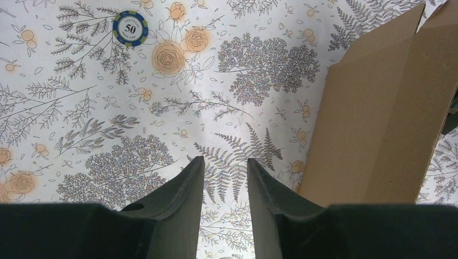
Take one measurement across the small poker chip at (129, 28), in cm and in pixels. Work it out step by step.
Real size: about 3.9 cm
Endpoints: (113, 28), (147, 28)
Size in the image = 147 - 113 = 34 px
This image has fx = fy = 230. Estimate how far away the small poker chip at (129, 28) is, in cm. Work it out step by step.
Distance from the camera = focal length * real size / size in the image = 230 * 3.9 / 34 = 26.4 cm
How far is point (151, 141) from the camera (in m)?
0.296
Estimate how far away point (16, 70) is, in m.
0.266
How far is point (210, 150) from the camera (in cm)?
30.6
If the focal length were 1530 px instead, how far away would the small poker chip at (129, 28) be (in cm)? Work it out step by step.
Distance from the camera = focal length * real size / size in the image = 1530 * 3.9 / 34 = 175.5 cm
